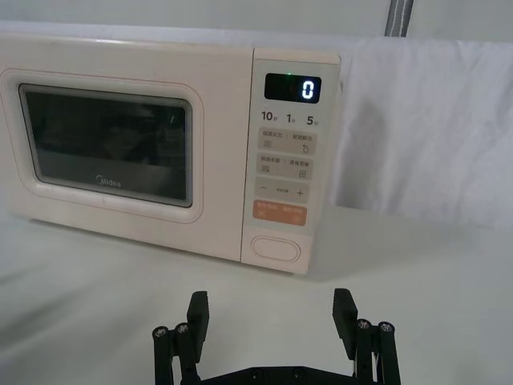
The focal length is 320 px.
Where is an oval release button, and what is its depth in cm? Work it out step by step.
Position in the image: (280, 249)
Endpoints: (251, 243), (300, 253)
Size in pixels = √((300 - 251)² + (253 - 243)²) = 50 px
Real size ≈ 5.8 cm
Distance = focal length × real size / size in pixels = 320 × 5.8 / 50 = 37.1 cm
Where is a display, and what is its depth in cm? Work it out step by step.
Position in the image: (287, 87)
Endpoints: (265, 85), (320, 90)
Size in pixels = √((320 - 265)² + (90 - 85)²) = 55 px
Real size ≈ 5.2 cm
Distance = focal length × real size / size in pixels = 320 × 5.2 / 55 = 30.3 cm
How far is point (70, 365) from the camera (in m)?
0.259
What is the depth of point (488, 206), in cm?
61.3
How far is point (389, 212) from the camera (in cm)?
66.6
